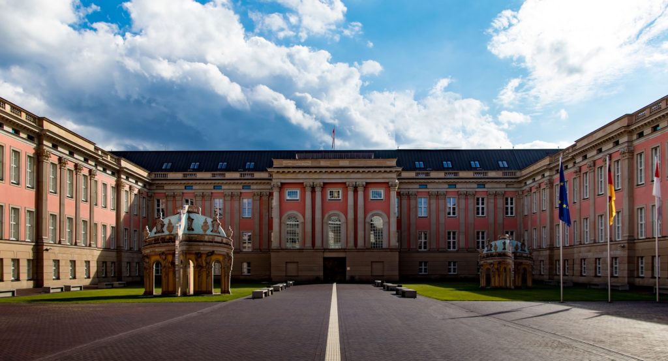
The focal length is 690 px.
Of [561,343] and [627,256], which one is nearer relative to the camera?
[561,343]

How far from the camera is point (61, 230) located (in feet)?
203

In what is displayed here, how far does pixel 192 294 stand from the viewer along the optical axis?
4900 cm

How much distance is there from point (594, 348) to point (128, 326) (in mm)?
16473

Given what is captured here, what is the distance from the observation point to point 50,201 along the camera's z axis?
60500 mm

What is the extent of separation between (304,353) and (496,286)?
4563cm

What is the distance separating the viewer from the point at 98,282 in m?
71.0

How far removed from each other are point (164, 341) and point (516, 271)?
4857cm

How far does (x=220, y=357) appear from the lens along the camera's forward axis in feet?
60.1

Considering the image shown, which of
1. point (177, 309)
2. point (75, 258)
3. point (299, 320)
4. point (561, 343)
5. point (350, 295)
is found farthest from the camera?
point (75, 258)

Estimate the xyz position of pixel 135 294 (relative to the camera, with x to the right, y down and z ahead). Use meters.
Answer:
(-14.83, 8.47, 51.66)

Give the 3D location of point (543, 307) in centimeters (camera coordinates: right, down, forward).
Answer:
(1104, 672, 3653)

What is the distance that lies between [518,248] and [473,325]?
39.9 meters

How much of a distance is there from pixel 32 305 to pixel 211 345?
75.5ft

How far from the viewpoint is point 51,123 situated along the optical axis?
60062 mm

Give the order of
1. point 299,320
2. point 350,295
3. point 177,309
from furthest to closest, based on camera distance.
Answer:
point 350,295, point 177,309, point 299,320

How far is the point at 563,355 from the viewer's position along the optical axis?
18594 mm

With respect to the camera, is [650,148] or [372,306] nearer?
[372,306]

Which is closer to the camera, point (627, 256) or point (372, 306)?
point (372, 306)

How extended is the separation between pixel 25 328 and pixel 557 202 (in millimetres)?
63154

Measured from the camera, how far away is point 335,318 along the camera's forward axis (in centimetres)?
2984

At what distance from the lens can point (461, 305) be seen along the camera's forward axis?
38.1 metres

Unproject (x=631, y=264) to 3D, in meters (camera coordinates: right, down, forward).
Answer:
(24.45, 6.86, 56.81)
